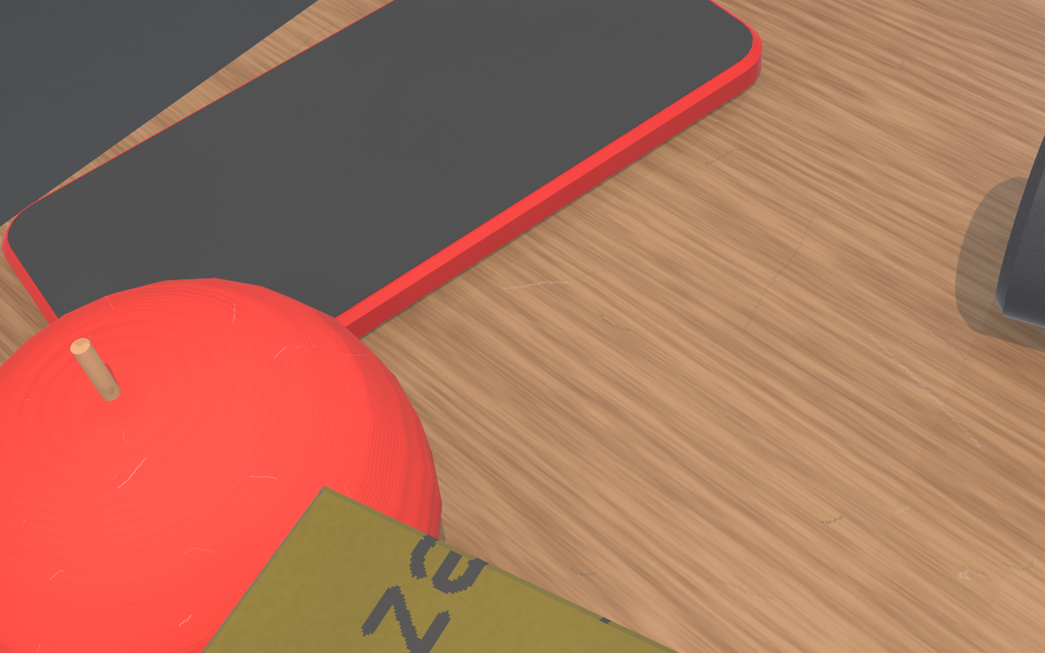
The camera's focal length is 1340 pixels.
From the camera, the phone near <388, 153> is more distant than point <459, 576> by 5.7 inches.
Point <1, 356> appears at a camera distance of 10.6 inches.
In the real scene, the phone near <388, 153> and point <793, 637> are separated by 5.1 inches, point to point.
From the camera's viewpoint, the farther of point <757, 126> and point <1033, 250> is point <757, 126>.
